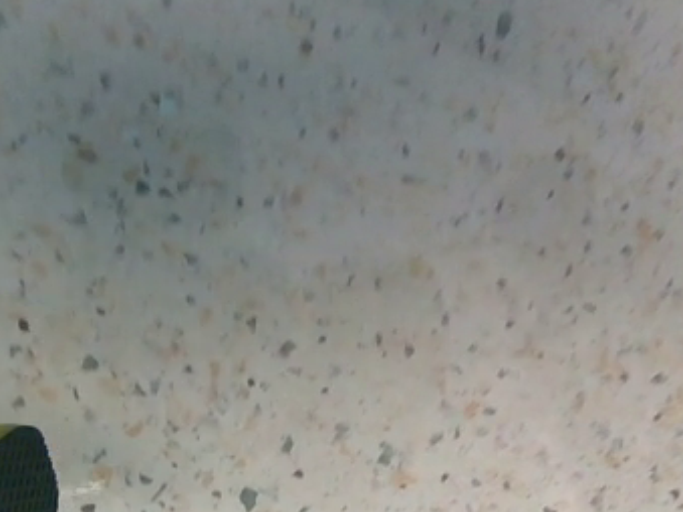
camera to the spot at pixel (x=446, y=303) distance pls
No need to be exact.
About 0.16 m.
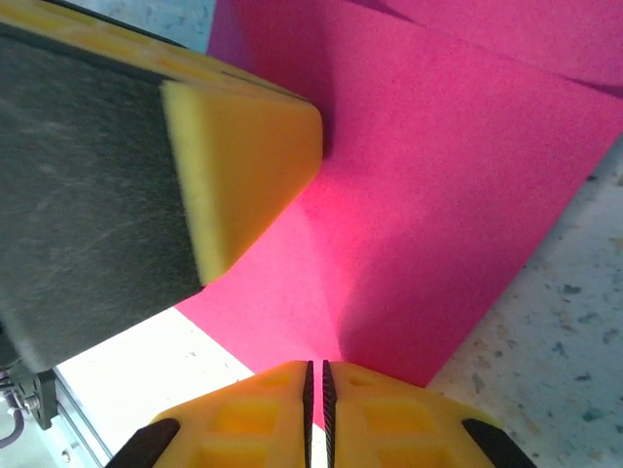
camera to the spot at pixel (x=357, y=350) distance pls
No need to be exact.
About 0.10 m.
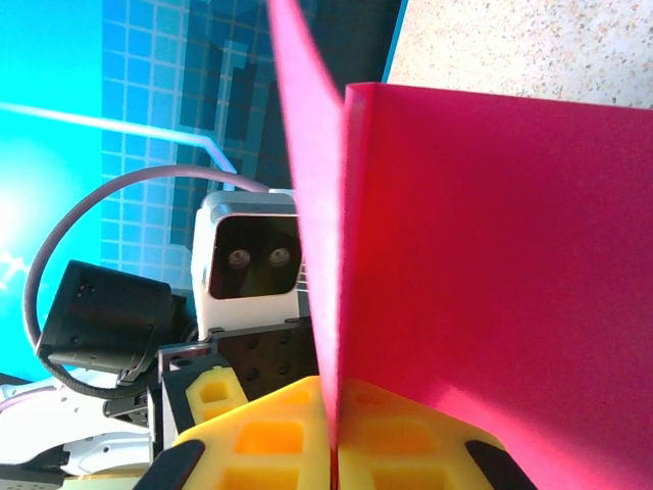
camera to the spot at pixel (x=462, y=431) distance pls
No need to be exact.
About 0.06 m.
